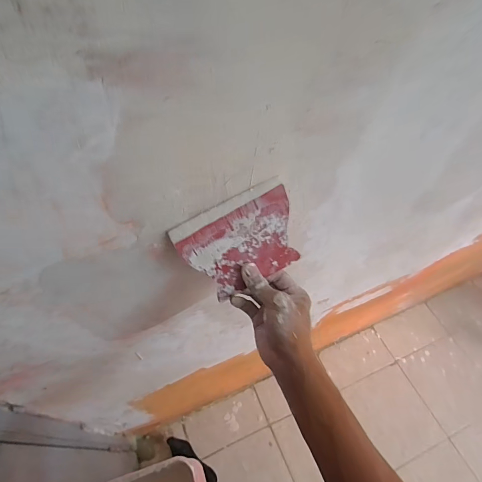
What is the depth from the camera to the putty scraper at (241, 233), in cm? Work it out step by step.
Edge pixels: (180, 256), (288, 198)
True size parallel to the image plane ≈ 13.1 cm
Size in pixels = √((288 - 180)² + (256 - 198)²) = 123 px
Focal length ≈ 320 px
Distance = focal length × true size / size in pixels = 320 × 13.1 / 123 = 34.1 cm
